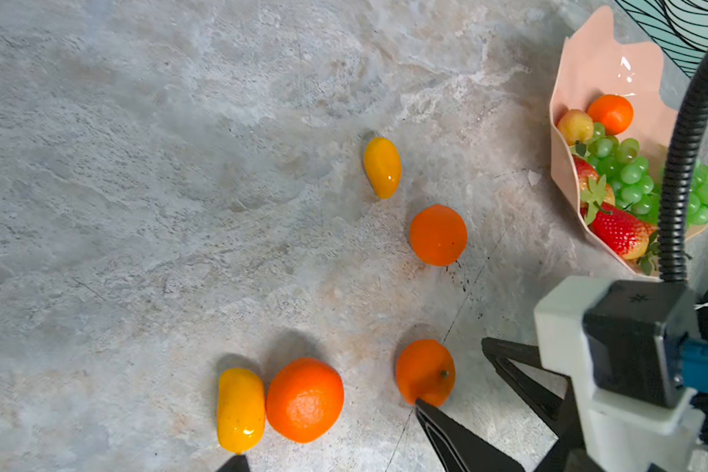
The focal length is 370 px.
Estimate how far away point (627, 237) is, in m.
0.328
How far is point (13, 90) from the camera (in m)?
0.179
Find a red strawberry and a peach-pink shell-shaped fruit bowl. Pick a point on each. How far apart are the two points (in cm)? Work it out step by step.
Red strawberry: pixel (615, 226), depth ≈ 33.1 cm
Peach-pink shell-shaped fruit bowl: pixel (601, 67), depth ≈ 39.6 cm
Gap in the image plane ≈ 16.4 cm
Depth gap = 39.6 − 33.1 = 6.5 cm
Straight-line distance = √(gap in the image plane² + depth gap²) = √(16.4² + 6.5²) = 17.6 cm
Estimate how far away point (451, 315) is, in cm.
29.2
